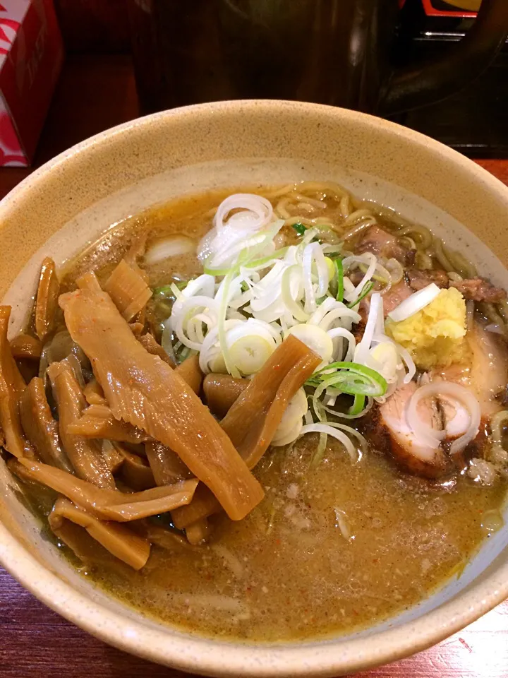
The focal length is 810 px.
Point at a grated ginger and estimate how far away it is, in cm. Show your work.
Location: (434, 331)
Opposite edges: (409, 352), (465, 306)
Size in the image = sqrt((465 - 409)^2 + (352 - 306)^2) = 72 px
Physical size: about 2.9 cm
Depth = focal length * physical size / size in the image = 810 * 2.9 / 72 = 32.6 cm
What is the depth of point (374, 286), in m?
0.345
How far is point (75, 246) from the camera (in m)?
0.365
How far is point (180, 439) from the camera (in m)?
0.275
